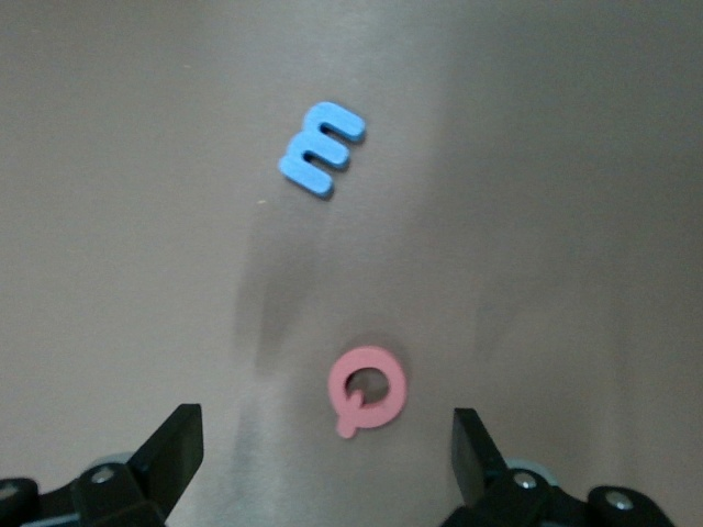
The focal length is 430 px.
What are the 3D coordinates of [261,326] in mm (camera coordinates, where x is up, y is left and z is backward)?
(-25, 40, -185)

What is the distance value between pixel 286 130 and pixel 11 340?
15.8cm

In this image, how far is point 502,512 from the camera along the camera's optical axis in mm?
94

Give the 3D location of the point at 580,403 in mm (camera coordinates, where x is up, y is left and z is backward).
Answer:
(-56, -93, -175)

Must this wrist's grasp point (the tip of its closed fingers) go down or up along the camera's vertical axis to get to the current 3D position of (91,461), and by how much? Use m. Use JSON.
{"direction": "down", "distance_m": 0.025}

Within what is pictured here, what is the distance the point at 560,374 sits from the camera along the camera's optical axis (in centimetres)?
17.6

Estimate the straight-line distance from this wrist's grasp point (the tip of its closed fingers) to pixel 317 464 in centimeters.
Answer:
2.9

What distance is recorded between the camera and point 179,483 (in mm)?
133

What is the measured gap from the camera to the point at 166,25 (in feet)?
0.623

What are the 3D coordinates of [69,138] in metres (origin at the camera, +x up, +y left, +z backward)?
(0.059, 0.130, -0.192)

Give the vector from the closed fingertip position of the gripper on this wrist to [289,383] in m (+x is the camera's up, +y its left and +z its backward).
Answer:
(0.012, 0.018, -0.019)

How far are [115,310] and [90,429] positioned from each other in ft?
0.181

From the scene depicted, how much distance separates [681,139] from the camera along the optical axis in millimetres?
173

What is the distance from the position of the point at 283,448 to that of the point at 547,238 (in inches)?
5.63

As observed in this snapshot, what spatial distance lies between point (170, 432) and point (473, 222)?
137 mm

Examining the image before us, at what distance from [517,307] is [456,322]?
0.026 meters

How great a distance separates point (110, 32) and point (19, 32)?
0.043 metres

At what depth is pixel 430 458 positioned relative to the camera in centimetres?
17.9

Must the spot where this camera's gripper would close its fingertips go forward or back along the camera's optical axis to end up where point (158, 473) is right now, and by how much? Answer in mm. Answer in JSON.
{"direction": "back", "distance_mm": 45}

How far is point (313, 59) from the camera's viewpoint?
0.607 feet

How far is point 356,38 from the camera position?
18.4 centimetres

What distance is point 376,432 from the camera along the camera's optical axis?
181mm
